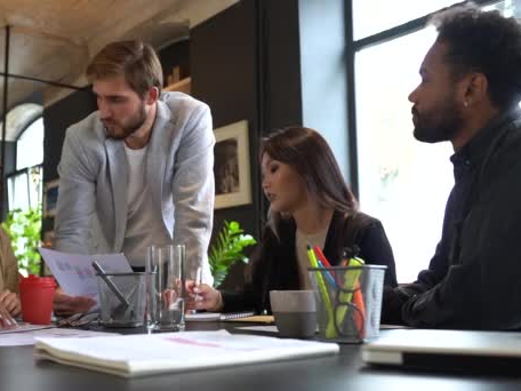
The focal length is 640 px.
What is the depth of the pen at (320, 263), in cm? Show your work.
Edges: (316, 245), (336, 337)
Physical size parallel to the image plane ≈ 13.5 cm
Apparent size = √((336 − 316)² + (337 − 245)²) = 94 px
Distance from the camera = focal length × physical size ÷ apparent size = 640 × 13.5 ÷ 94 = 91.9 cm
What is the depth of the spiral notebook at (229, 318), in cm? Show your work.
Edges: (185, 316), (274, 318)
Physical size parallel to the image plane ≈ 20.6 cm
Apparent size = √((274 − 185)² + (318 − 316)²) = 89 px
Distance from the camera = focal length × physical size ÷ apparent size = 640 × 20.6 ÷ 89 = 148.1 cm
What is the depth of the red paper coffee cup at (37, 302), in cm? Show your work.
Edges: (37, 276), (37, 324)
Physical size parallel to the image plane ≈ 11.3 cm
Apparent size = 324 − 276 = 48 px
Distance from the camera = focal length × physical size ÷ apparent size = 640 × 11.3 ÷ 48 = 150.7 cm
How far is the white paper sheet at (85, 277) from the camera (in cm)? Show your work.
Edges: (45, 264), (132, 271)
Physical size parallel to the image plane ≈ 19.9 cm
Apparent size = √((132 − 45)² + (271 − 264)²) = 87 px
Distance from the camera = focal length × physical size ÷ apparent size = 640 × 19.9 ÷ 87 = 146.4 cm
